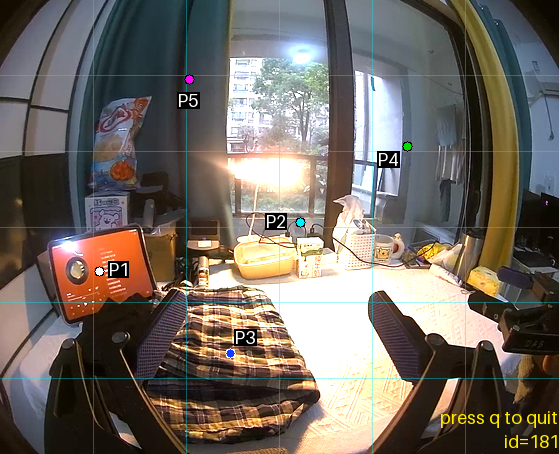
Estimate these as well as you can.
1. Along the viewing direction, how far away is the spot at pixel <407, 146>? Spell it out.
One hundred ninety-five centimetres.
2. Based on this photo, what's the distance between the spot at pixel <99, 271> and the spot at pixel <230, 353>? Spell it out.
Thirty-three centimetres.
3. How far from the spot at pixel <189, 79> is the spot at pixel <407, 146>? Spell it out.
Two hundred thirty-five centimetres.
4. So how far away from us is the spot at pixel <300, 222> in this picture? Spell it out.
Sixty-eight centimetres.
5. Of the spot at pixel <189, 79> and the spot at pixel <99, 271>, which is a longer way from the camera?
The spot at pixel <189, 79>.
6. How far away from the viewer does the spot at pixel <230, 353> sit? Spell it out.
Twenty-six centimetres.
